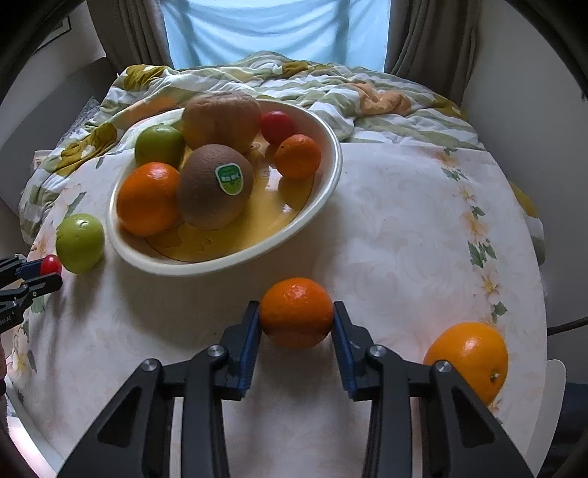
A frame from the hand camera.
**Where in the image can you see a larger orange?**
[467, 360]

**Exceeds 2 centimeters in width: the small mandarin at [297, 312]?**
yes

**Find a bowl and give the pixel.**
[298, 218]

